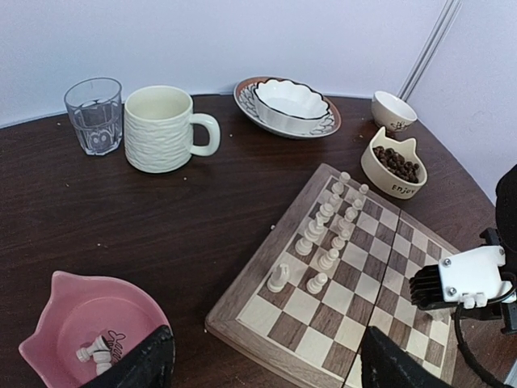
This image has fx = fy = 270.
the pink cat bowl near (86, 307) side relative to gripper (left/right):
left
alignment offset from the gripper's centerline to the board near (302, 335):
3.2 cm right and 12.6 cm down
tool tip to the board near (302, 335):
16.4 cm
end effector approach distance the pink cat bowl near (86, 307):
8.5 cm
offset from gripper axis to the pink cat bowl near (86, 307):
17.5 cm left and 9.3 cm down
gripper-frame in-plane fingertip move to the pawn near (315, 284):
4.7 cm right and 9.6 cm down
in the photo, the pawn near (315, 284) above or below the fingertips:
above
